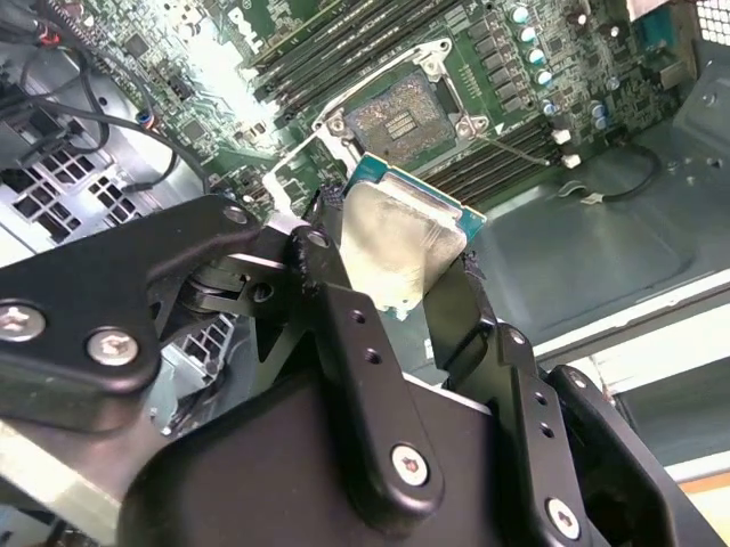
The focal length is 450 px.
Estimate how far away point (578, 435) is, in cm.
10.2
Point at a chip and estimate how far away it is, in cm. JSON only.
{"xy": [404, 122], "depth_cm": 30.0}
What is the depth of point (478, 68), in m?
0.283
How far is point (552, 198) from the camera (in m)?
0.316
